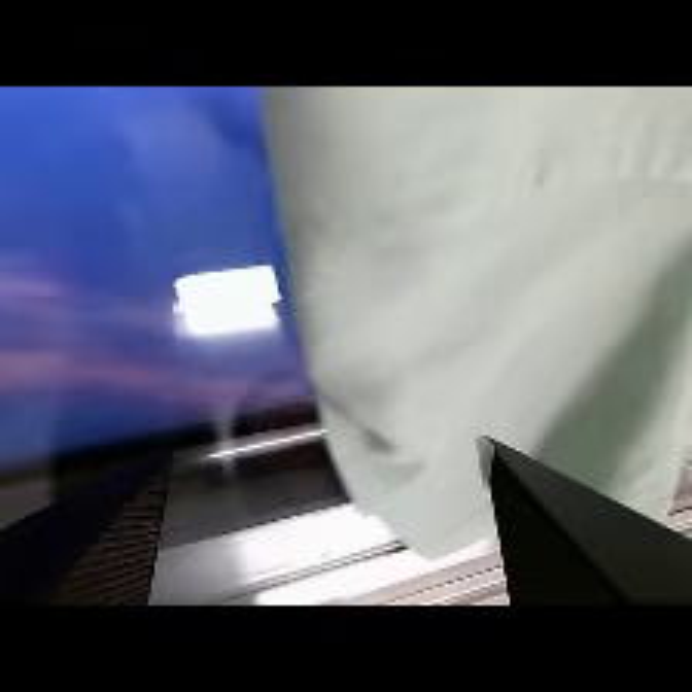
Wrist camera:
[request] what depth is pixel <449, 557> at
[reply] 33 cm
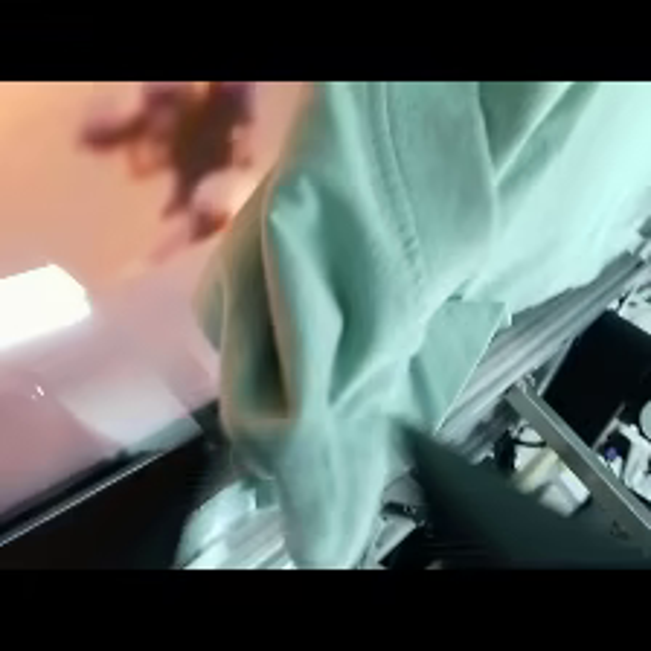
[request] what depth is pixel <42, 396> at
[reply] 23 cm
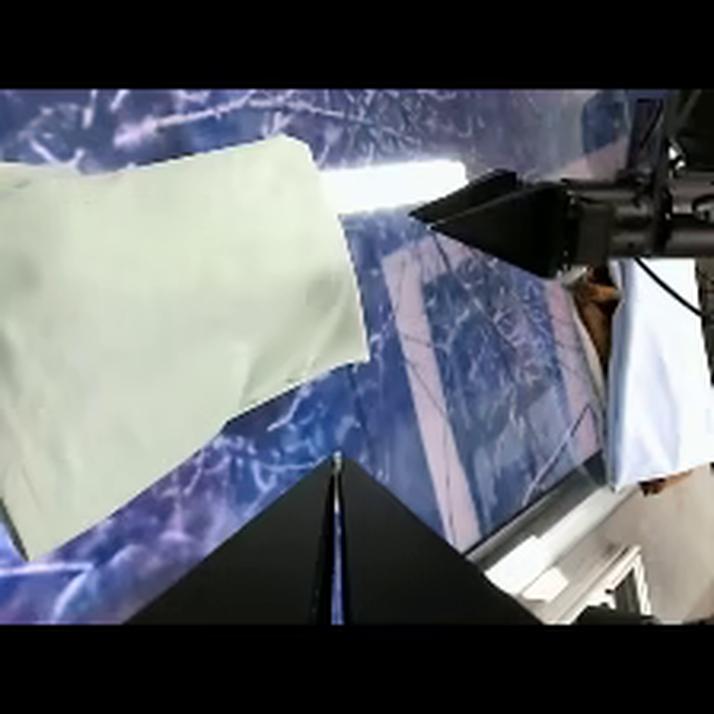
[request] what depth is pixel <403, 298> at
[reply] 72 cm
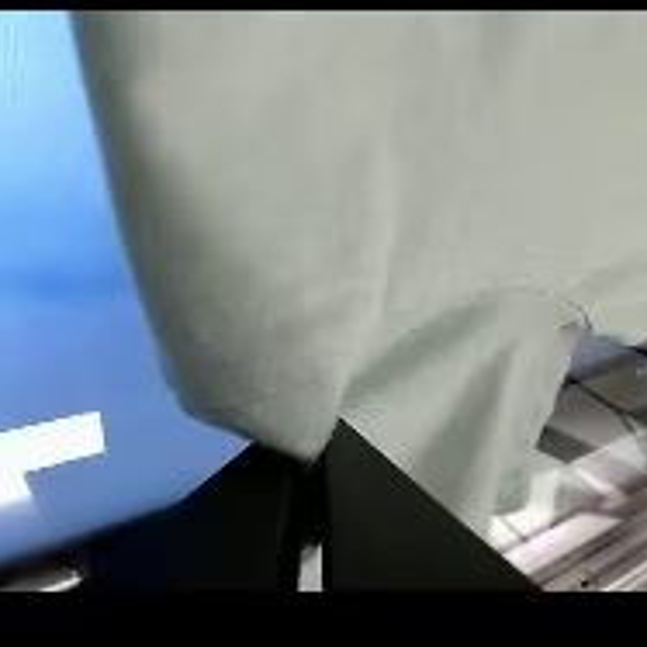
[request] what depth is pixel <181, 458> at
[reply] 24 cm
